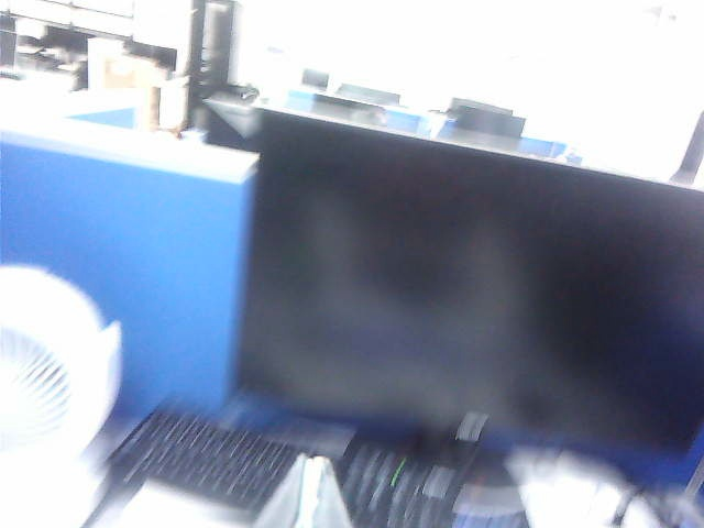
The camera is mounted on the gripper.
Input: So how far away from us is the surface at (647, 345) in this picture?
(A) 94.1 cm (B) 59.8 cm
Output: B
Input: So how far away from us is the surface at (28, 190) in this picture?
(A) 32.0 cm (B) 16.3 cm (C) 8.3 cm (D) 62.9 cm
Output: D
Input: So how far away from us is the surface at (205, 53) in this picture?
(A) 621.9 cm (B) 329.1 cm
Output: B
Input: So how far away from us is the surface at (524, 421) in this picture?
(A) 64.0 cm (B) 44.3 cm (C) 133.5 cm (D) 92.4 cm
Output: A
